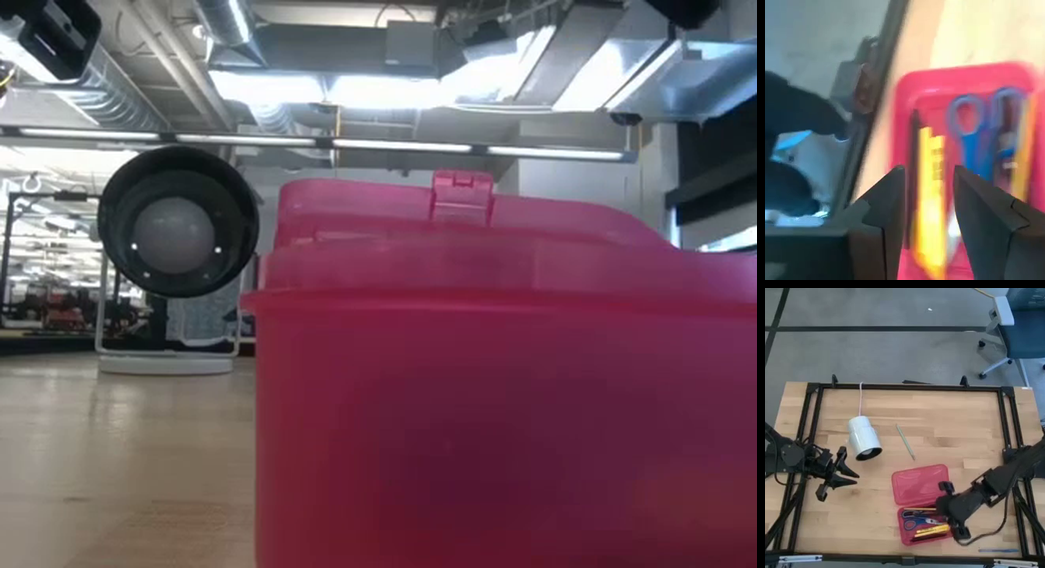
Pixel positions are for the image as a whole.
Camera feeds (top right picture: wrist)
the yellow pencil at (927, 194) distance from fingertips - 13.3 centimetres
